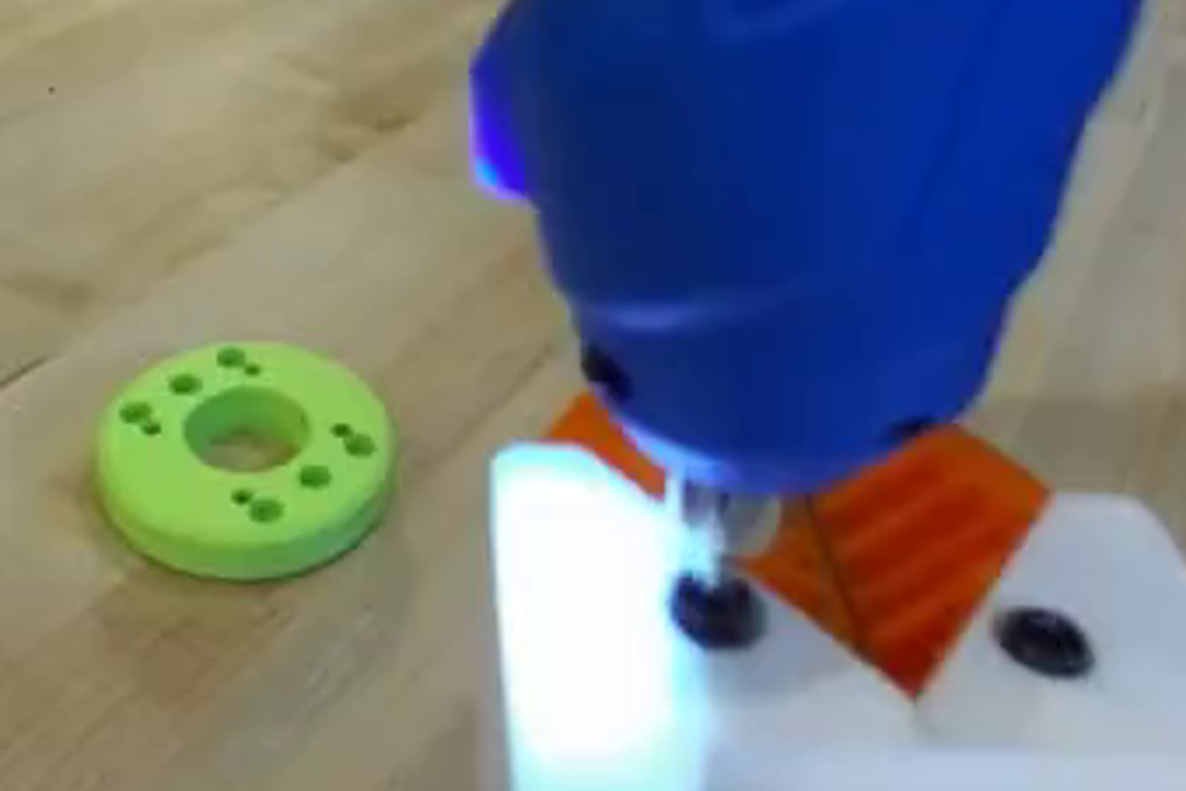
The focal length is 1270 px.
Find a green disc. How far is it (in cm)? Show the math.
Pixel: (250, 428)
Edges: (96, 462), (393, 462)
Apparent size = 393 − 96 = 297 px
Physical size ≈ 8.7 cm
Distance = focal length × physical size ÷ apparent size = 1270 × 8.7 ÷ 297 = 37.2 cm
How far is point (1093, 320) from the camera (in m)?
0.506
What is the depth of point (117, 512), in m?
0.365
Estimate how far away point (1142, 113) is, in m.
0.659
